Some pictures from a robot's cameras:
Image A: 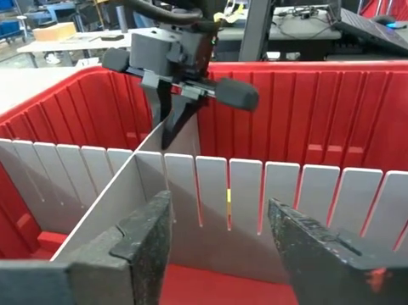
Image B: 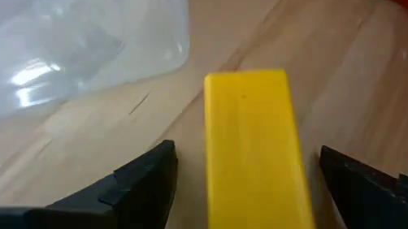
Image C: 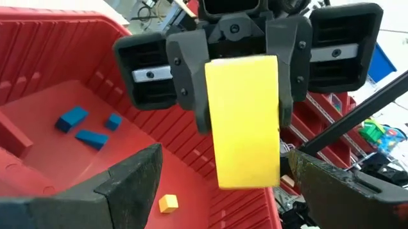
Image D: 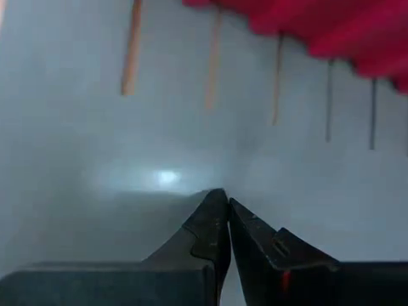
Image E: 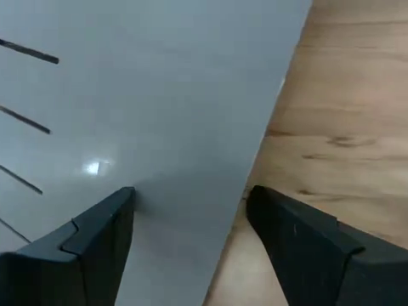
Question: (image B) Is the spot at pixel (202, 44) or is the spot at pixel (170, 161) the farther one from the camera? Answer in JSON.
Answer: {"answer": "spot at pixel (202, 44)"}

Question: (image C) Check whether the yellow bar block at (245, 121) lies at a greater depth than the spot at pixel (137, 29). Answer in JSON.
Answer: {"answer": false}

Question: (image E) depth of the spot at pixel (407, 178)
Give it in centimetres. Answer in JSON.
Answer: {"answer_cm": 9.1}

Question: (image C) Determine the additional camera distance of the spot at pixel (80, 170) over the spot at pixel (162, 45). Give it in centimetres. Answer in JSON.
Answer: {"answer_cm": 24.6}

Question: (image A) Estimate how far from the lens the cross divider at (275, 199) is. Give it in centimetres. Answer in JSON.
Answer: {"answer_cm": 9.8}

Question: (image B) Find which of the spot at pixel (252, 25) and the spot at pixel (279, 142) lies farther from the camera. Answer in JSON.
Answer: {"answer": "spot at pixel (252, 25)"}

